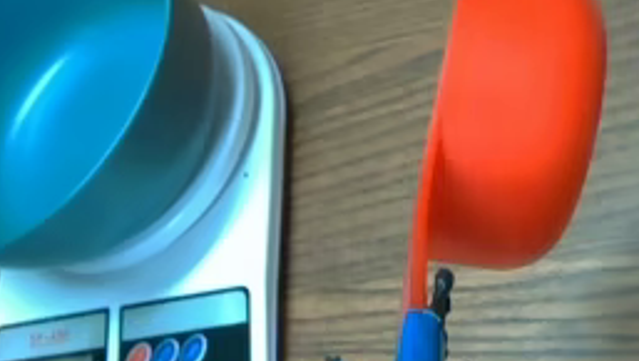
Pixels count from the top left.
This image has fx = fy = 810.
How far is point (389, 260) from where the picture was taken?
35.0 centimeters
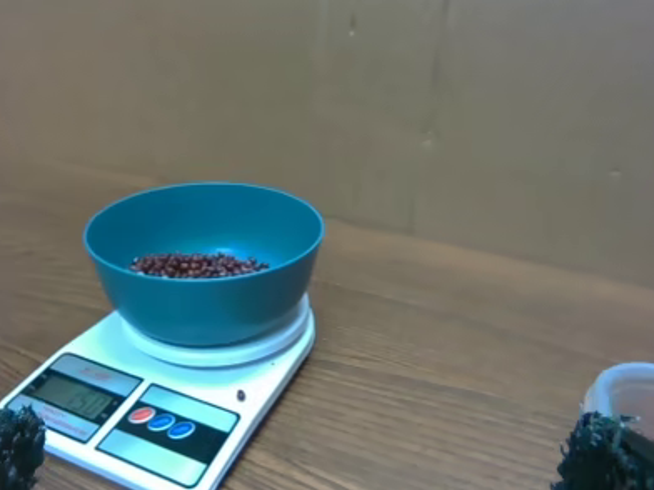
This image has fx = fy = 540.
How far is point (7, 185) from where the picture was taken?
71.5 centimeters
